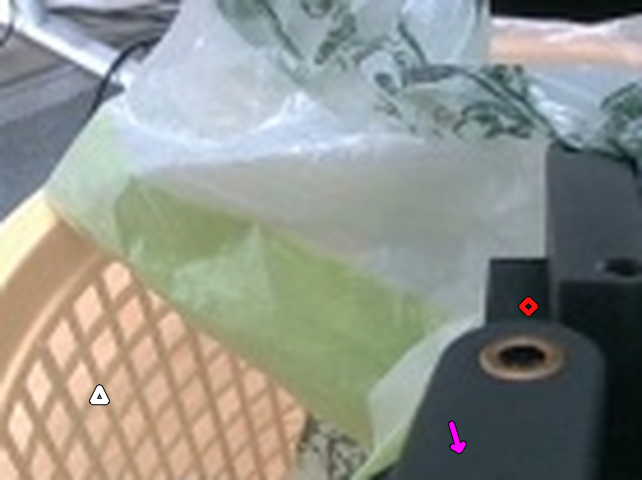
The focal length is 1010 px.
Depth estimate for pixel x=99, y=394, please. 263 mm.
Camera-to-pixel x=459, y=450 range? 66 mm.
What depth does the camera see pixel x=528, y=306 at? 93 mm.
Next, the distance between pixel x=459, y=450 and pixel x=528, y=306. 30 mm.
